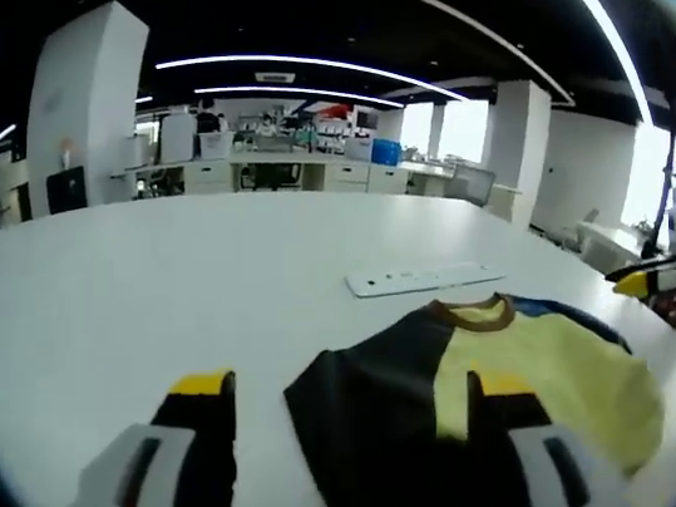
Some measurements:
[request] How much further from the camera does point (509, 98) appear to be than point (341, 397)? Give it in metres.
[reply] 3.03
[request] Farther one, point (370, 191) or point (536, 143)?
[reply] point (536, 143)
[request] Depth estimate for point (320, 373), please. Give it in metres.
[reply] 0.19
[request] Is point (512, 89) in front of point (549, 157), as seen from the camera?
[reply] Yep.
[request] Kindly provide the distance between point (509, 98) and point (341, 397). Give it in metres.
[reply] 5.00
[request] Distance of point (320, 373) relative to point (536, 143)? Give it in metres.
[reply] 4.84
